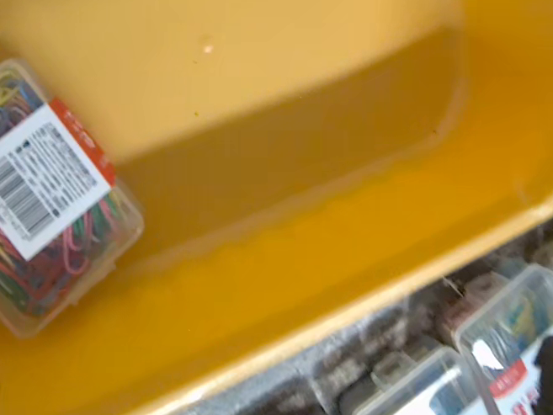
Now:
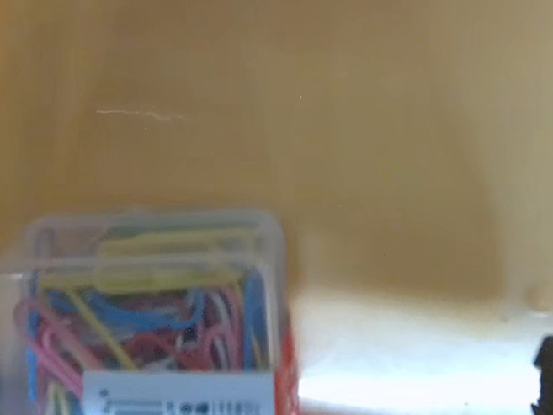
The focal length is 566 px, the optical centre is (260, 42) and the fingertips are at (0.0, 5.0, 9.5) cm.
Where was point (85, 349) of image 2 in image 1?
out of view
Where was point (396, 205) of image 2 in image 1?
[114, 31]
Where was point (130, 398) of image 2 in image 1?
out of view
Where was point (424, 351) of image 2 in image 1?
[159, 95]
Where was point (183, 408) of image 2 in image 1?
[17, 150]
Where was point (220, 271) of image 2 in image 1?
[4, 93]
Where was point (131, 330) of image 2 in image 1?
out of view
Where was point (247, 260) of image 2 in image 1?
[14, 78]
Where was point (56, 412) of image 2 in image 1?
out of view
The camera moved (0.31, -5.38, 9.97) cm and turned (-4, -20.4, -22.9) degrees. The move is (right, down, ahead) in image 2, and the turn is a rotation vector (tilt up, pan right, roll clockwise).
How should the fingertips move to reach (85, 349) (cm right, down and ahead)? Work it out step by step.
In image 1: out of view, so can't triangulate
Estimated depth ≈ 9.1 cm
Right of the camera ≈ -2.8 cm
Down from the camera ≈ 4.6 cm
Offset = (right, down, depth) − fingertips = (-2.8, 4.6, 9.1) − (0.0, 5.0, 9.5) = (-2.8, -0.4, -0.4) cm
Between the fingers? maybe
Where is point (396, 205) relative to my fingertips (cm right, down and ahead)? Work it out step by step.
In image 1: (114, 31)
Lens distortion: small
With the camera's turn undone = (114, 31) rotated by (4, 20.4, 22.9) degrees = (337, -23)
Parallax in y = -23 − 205 = -228 px
Pixels from centre = -23 − 42 = -65 px
Depth = (focal length × move down − pixels from centre × move ahead) / parallax = (566 × (-5.38) − (-65) × 9.97) / (-228) = (-3045.08 − (-648.05)) / (-228) = -2397.03 / (-228) = 10.5 cm
Right of the camera ≈ 2.5 cm
Down from the camera ≈ 2.8 cm
Offset = (right, down, depth) − fingertips = (2.5, 2.8, 10.5) − (0.0, 5.0, 9.5) = (2.5, -2.2, 1.0) cm
Between the fingers? no
